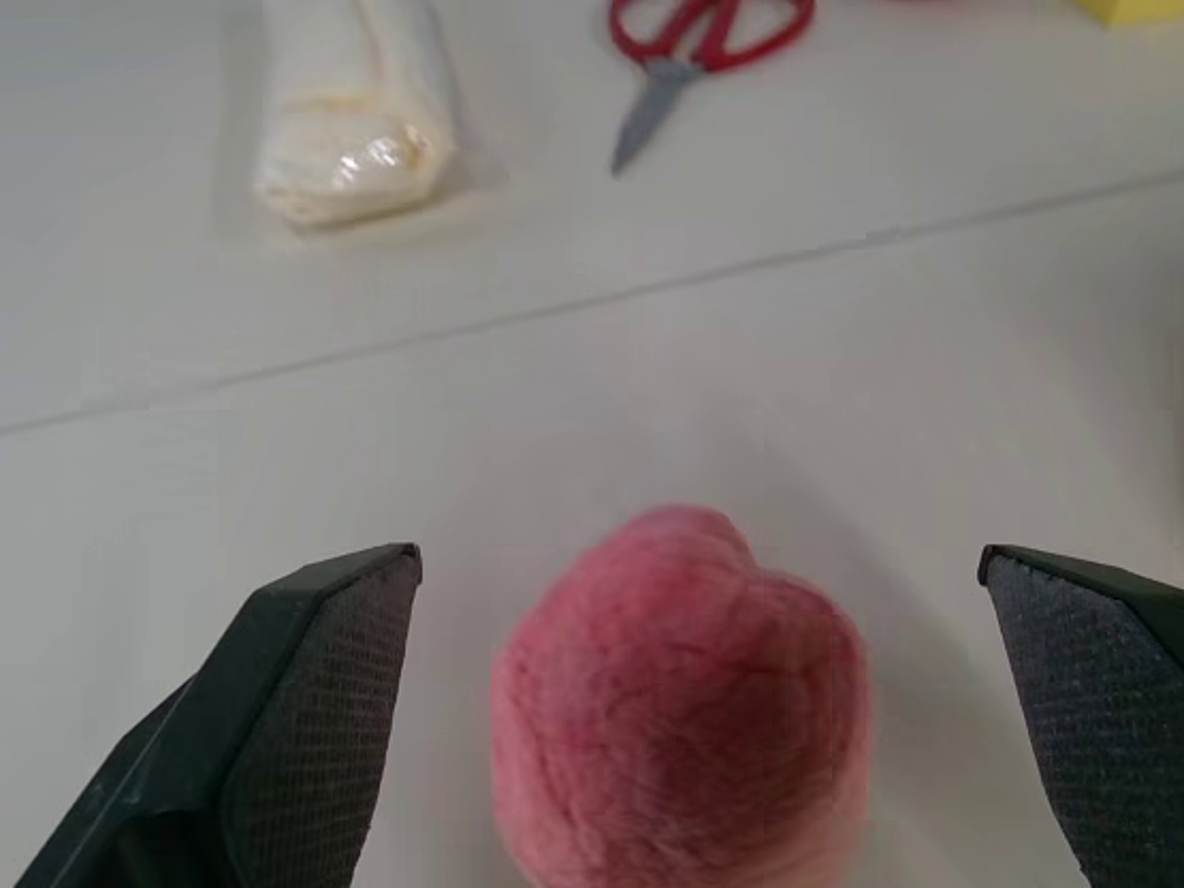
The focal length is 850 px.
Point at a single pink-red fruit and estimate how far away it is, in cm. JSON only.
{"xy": [681, 758], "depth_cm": 10.8}
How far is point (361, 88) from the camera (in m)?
0.27
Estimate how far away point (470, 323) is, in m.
0.24
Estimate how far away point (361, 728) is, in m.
0.08
